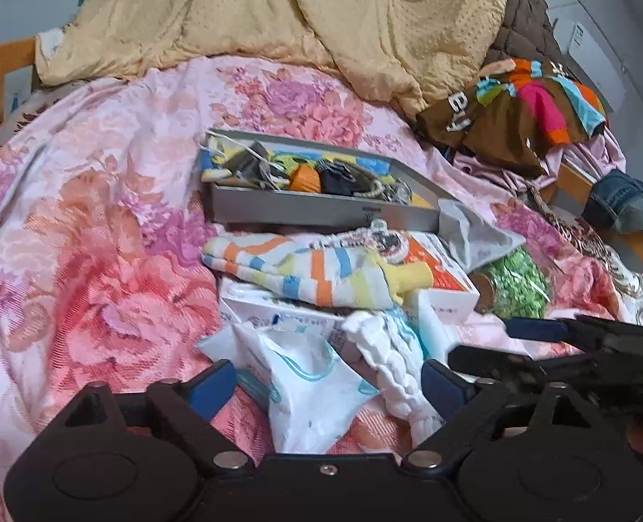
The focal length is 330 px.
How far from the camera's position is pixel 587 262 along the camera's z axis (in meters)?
0.415

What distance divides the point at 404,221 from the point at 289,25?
25.37 inches

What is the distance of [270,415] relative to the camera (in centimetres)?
13.9

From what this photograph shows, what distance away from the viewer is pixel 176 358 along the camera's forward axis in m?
0.157

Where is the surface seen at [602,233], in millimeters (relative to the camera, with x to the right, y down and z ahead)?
(547, -67, 474)

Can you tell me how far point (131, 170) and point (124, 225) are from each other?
7.6 centimetres

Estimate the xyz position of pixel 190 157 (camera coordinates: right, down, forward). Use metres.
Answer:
(-0.153, -0.123, 0.357)

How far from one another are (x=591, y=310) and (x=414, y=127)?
0.608 metres

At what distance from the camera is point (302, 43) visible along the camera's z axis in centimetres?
66.7

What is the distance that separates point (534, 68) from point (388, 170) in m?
0.578

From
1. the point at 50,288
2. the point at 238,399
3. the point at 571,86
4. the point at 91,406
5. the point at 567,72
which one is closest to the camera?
the point at 91,406

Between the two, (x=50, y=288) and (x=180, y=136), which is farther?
(x=180, y=136)

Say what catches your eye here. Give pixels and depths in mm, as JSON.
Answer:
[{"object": "white plastic packet", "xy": [307, 391], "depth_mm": 141}, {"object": "twisted white cloth", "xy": [396, 369], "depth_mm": 186}, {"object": "white box", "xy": [281, 309], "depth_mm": 217}, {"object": "floral bedspread", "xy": [103, 254], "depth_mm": 177}, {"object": "striped sock", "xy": [298, 269], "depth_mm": 223}]

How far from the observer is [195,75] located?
21.31 inches

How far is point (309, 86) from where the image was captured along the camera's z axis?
67.3 centimetres

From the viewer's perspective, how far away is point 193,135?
0.407 metres

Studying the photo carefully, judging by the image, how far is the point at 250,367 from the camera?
0.161 m

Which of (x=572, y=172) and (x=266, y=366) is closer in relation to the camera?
(x=266, y=366)
